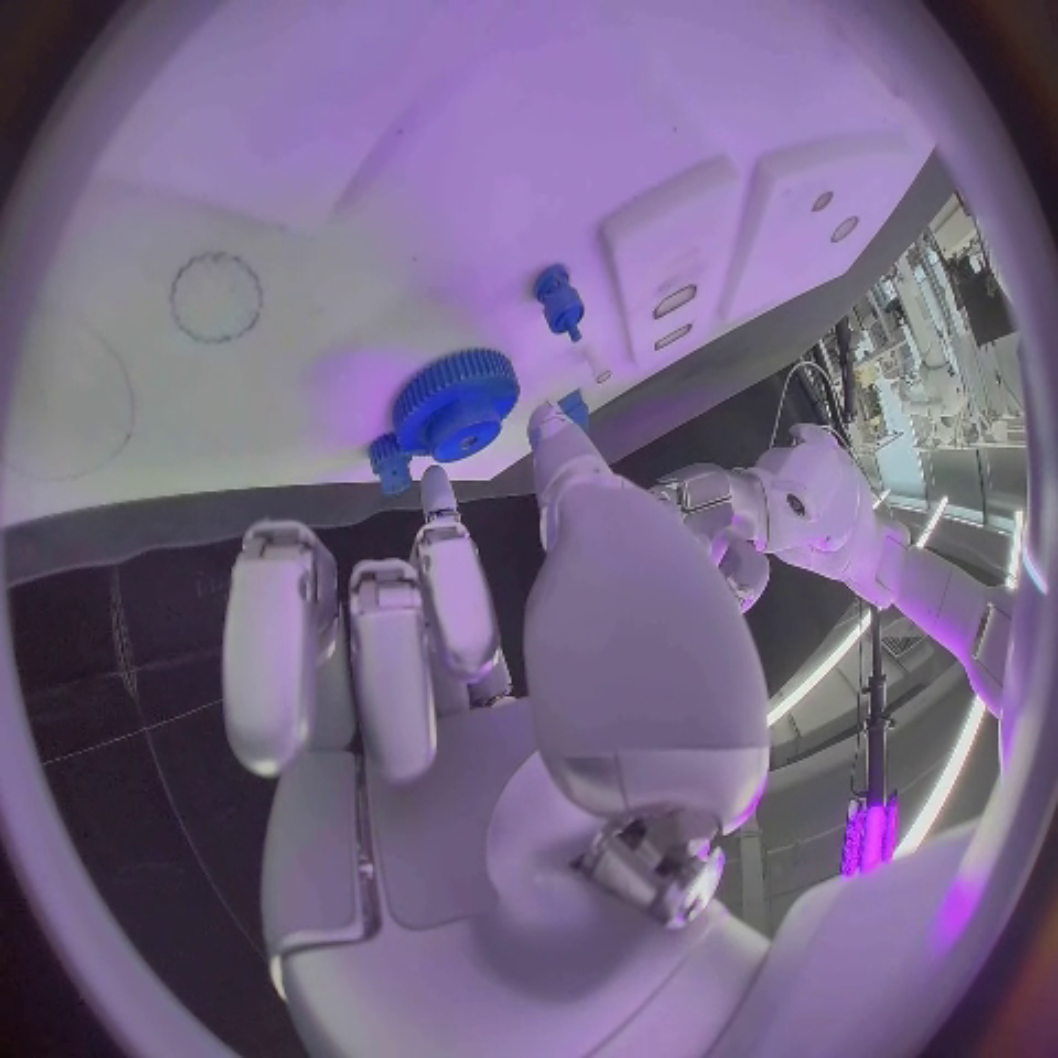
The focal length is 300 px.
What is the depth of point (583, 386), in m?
0.189
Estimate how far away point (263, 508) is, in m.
0.141
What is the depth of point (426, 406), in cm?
10.9
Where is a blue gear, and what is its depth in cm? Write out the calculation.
Position in the image: (457, 406)
Edge pixels: (397, 436), (513, 378)
Size in the image = √((513 − 397)² + (436 − 378)²) = 130 px
Physical size ≈ 5.4 cm
Depth = focal length × physical size / size in the image = 300 × 5.4 / 130 = 12.5 cm
